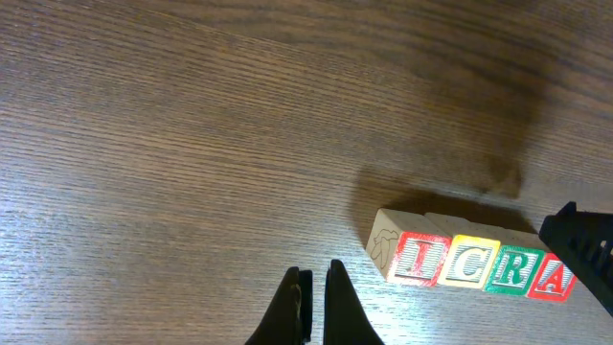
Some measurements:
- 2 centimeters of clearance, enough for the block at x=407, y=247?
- Nope.
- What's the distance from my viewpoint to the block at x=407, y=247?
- About 6.1 inches.
